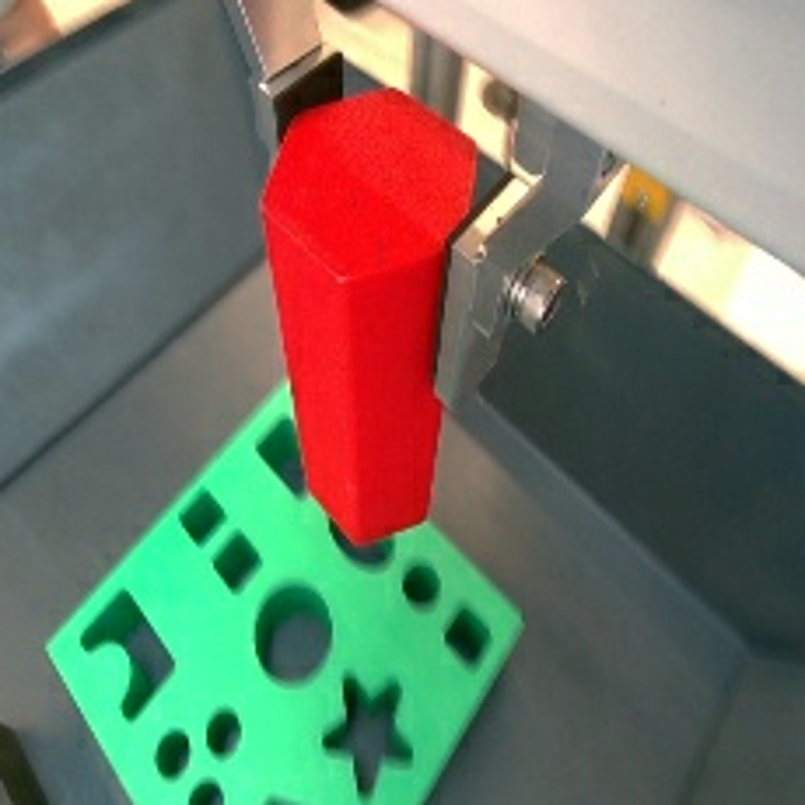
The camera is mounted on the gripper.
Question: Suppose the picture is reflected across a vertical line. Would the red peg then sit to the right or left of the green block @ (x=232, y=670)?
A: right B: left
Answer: B

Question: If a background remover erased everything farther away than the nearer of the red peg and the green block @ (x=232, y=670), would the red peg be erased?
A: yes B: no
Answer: B

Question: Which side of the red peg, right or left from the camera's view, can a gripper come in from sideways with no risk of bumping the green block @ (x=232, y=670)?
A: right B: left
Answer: A

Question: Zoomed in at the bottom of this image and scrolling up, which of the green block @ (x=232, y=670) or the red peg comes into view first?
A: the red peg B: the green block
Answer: B

